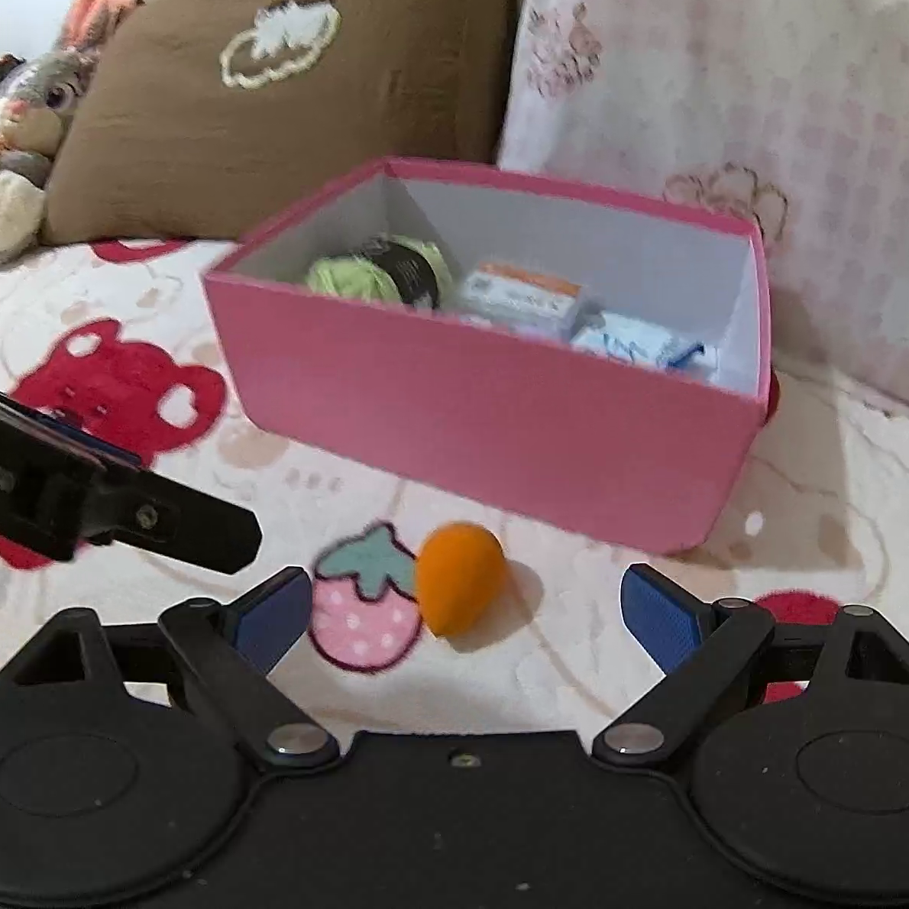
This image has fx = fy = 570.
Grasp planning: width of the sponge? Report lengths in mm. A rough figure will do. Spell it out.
forty-one millimetres
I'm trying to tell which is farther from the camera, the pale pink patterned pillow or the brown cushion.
the brown cushion
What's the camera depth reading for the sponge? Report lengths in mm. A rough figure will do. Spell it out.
two hundred thirty-two millimetres
